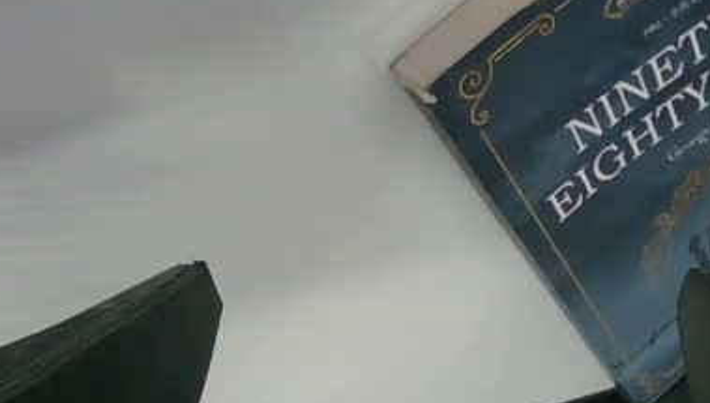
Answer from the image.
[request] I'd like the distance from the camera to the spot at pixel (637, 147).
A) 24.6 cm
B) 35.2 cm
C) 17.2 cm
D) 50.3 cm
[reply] A
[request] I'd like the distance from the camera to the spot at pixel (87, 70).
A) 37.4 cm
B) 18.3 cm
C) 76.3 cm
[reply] B
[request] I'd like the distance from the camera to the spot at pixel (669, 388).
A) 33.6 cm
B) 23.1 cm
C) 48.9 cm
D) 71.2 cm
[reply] A
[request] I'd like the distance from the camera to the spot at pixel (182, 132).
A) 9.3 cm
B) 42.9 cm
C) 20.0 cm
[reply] C
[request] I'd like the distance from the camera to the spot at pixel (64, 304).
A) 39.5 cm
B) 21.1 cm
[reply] B
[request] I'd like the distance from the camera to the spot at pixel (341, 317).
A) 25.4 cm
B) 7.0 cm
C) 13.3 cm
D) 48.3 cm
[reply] A
